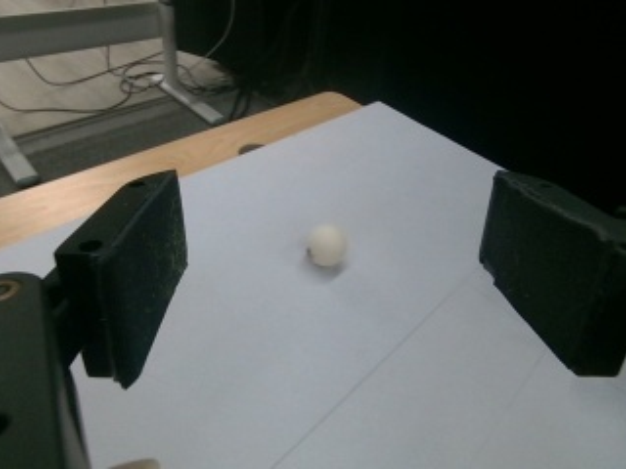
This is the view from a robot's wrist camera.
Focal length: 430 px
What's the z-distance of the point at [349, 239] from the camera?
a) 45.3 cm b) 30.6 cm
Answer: a
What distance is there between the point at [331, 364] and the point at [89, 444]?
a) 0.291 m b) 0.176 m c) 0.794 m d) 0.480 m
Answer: b
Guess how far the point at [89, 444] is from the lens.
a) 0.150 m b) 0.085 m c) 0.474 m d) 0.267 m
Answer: d
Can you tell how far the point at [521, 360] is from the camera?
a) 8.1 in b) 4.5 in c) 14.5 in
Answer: c
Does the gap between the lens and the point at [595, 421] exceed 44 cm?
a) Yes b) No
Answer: b
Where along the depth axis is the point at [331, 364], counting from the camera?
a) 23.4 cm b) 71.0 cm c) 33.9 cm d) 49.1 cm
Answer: c
